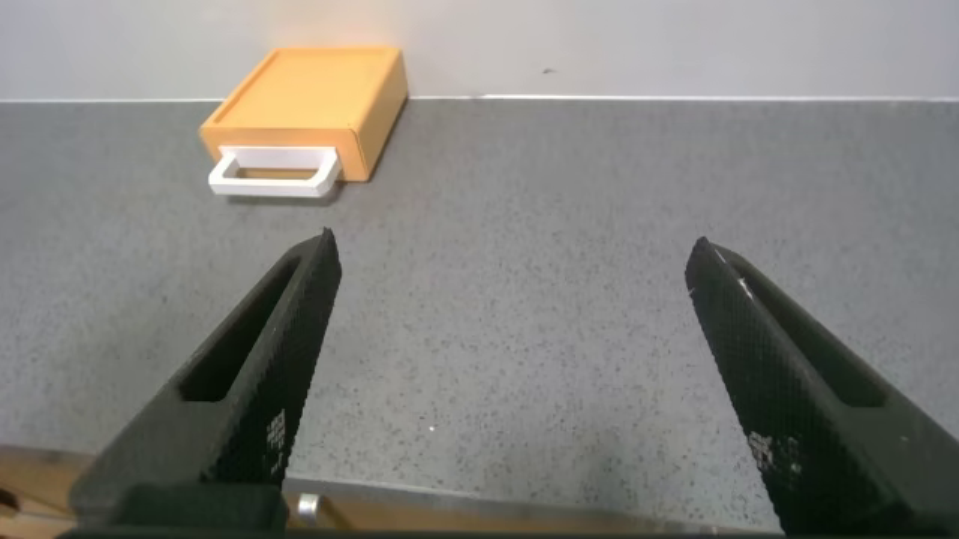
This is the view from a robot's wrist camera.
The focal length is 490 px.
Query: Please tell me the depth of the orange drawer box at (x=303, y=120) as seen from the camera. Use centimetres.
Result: About 56.3 centimetres
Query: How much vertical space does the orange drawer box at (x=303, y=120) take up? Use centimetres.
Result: About 8.0 centimetres
